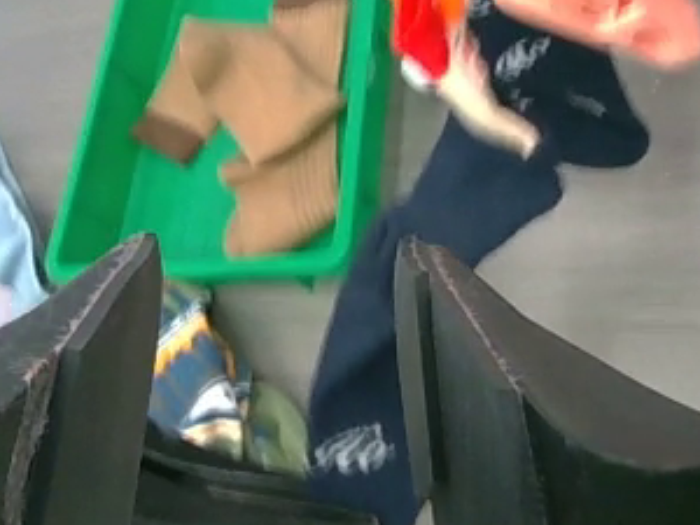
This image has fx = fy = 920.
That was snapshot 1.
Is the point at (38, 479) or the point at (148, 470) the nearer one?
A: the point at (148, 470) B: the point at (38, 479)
B
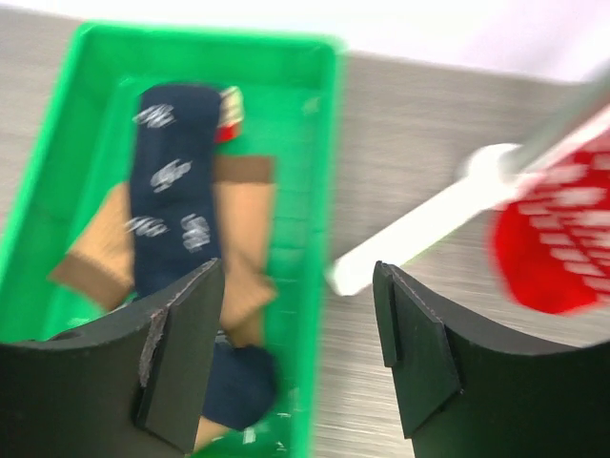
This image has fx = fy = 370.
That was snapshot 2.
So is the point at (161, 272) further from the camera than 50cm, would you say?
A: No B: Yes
A
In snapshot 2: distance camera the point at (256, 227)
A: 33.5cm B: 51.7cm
A
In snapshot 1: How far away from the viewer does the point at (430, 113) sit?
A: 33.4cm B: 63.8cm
B
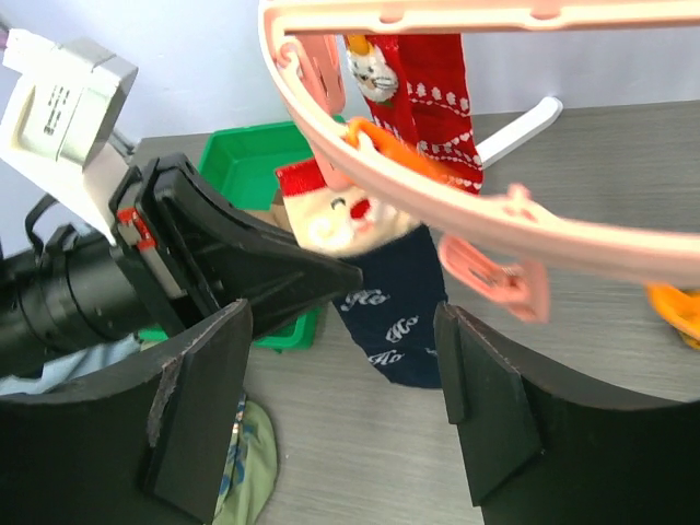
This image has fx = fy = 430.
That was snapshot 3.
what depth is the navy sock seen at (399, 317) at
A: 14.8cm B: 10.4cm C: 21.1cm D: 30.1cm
D
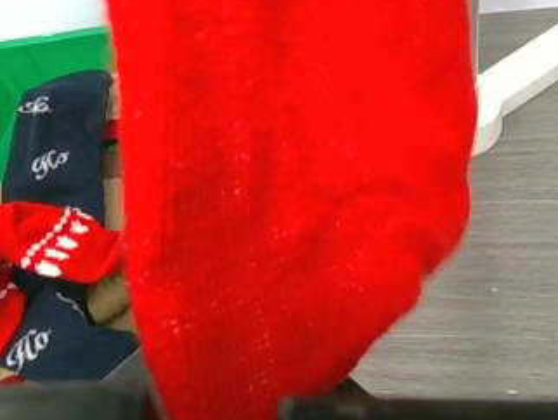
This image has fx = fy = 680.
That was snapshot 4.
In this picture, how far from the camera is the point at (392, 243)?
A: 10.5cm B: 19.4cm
A
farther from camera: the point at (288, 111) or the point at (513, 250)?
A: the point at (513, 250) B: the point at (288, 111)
A
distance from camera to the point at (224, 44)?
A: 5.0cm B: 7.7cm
B
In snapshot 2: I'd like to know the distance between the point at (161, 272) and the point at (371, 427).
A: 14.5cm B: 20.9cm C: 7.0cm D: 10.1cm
B
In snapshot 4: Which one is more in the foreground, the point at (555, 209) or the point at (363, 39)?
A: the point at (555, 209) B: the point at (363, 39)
B
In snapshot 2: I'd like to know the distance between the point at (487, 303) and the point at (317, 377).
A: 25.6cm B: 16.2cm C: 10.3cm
B
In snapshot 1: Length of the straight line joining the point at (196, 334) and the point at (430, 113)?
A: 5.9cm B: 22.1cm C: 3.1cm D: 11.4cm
B
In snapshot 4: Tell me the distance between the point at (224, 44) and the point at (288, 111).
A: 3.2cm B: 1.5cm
B
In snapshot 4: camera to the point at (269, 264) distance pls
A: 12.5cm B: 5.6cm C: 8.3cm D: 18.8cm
C
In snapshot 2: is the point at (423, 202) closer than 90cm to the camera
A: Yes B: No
A
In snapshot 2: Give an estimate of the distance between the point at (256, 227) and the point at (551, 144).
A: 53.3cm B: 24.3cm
B
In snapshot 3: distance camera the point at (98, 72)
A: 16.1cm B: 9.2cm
A
